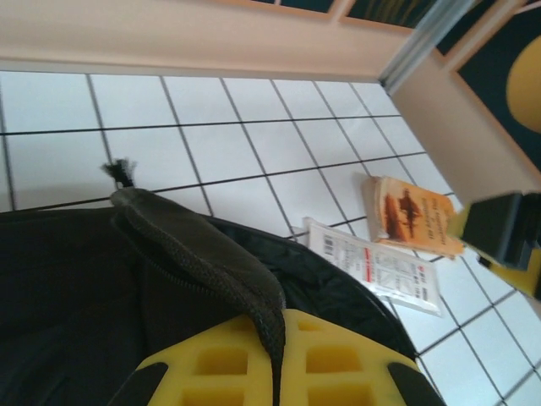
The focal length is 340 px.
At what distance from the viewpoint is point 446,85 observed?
71.6cm

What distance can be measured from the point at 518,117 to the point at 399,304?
44.2 centimetres

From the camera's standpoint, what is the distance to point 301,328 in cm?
8.0

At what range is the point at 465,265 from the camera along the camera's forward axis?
0.561 metres

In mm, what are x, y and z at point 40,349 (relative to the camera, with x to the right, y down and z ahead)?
(-192, 122, 278)

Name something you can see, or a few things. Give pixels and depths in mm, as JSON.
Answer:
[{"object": "bag", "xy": [68, 313], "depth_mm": 296}]

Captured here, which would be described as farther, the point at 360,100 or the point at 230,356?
the point at 360,100

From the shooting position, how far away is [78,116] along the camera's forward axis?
0.416 metres

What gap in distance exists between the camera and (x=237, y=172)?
47.0 centimetres

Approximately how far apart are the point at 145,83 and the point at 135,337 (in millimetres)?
356

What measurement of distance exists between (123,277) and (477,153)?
697 mm

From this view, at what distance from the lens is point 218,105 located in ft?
1.713

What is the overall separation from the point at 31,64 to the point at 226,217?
0.321 meters

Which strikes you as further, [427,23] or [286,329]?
[427,23]

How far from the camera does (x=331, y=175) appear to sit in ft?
1.782

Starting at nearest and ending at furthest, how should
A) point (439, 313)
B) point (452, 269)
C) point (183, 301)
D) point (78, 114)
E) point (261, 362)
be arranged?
point (261, 362) < point (183, 301) < point (78, 114) < point (439, 313) < point (452, 269)

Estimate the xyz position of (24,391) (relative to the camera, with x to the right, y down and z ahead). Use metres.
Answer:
(-0.189, 0.144, 0.257)

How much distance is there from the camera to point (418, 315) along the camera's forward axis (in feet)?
1.534
